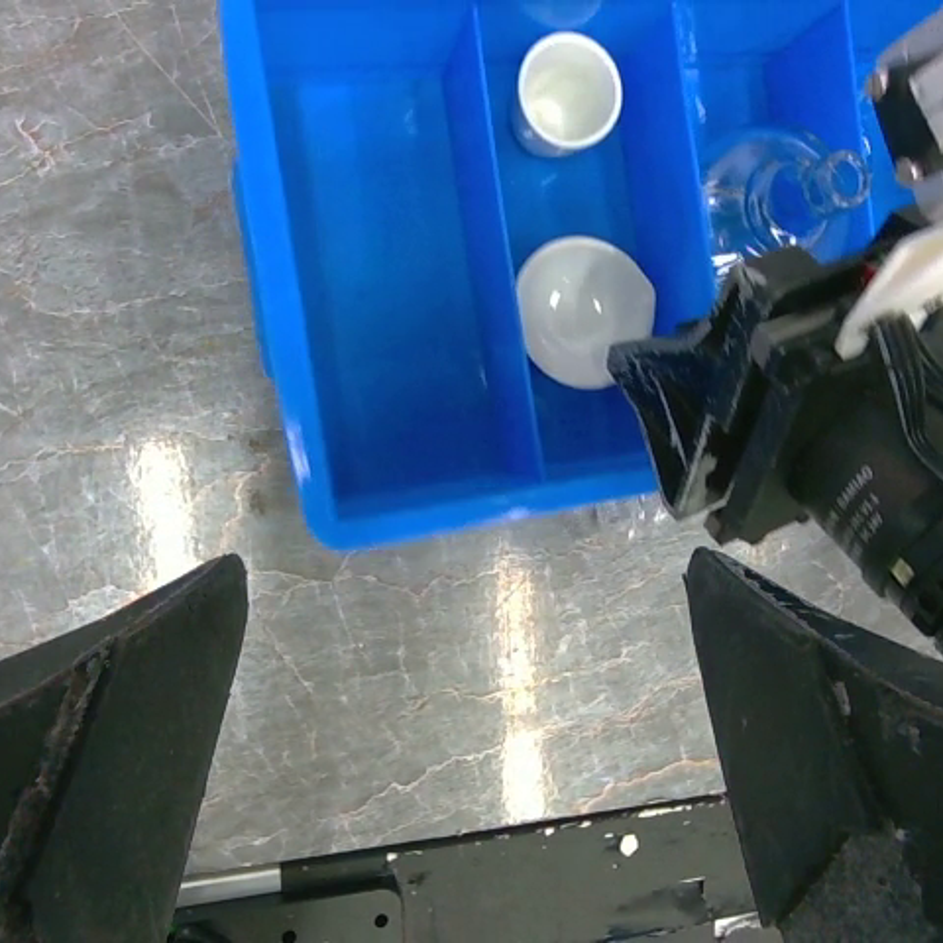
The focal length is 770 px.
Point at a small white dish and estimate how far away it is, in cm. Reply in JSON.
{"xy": [566, 112], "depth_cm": 34.1}
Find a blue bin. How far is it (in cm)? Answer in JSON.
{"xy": [395, 207], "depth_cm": 33.8}
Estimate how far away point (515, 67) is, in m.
0.343
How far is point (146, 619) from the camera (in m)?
0.107
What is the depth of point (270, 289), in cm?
24.8
